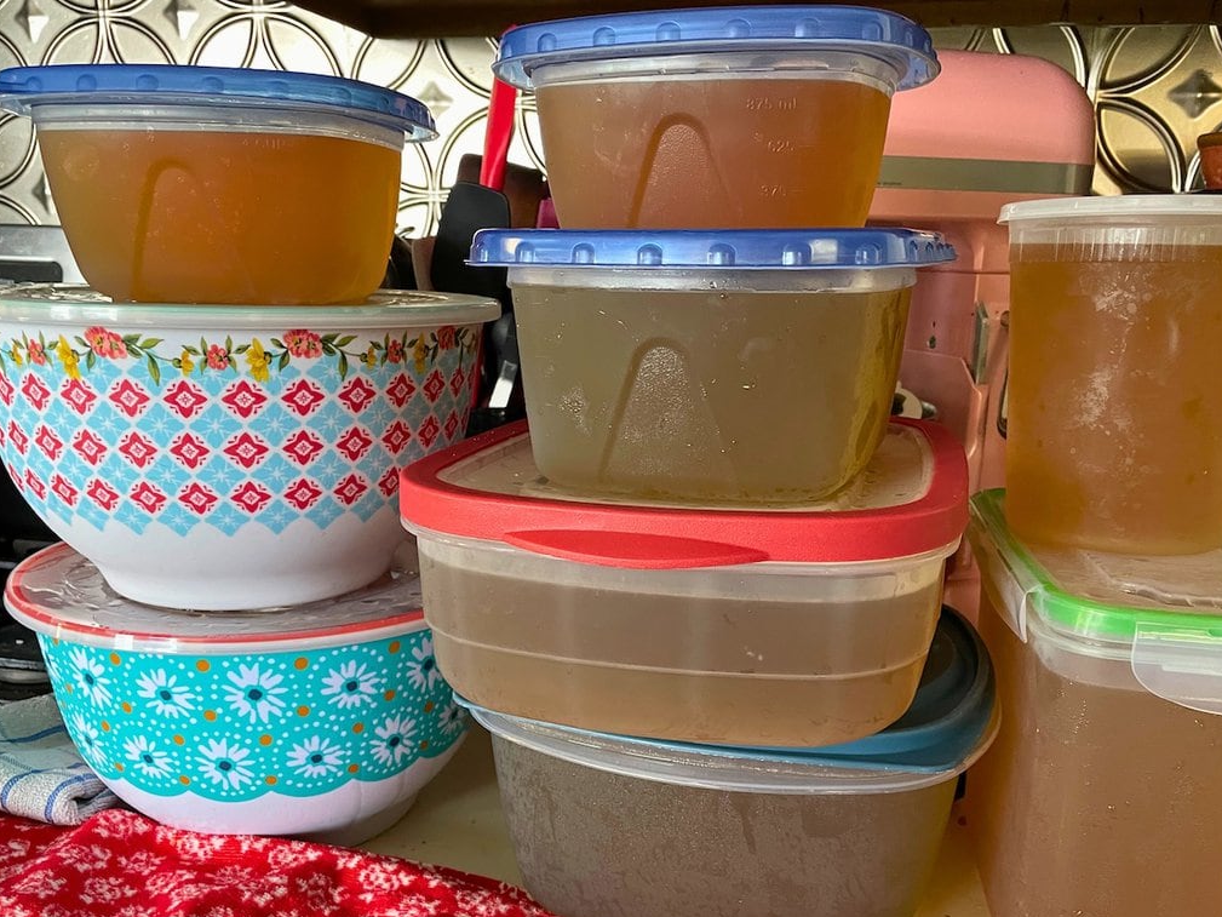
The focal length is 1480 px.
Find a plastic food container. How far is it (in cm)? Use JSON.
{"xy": [684, 595], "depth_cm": 53.7}
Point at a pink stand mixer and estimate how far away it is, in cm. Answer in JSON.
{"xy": [964, 199], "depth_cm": 69.5}
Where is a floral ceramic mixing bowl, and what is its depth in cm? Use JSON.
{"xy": [219, 429], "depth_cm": 60.7}
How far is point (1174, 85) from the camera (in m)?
0.880
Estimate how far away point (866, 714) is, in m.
0.550
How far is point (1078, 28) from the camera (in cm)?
88.8
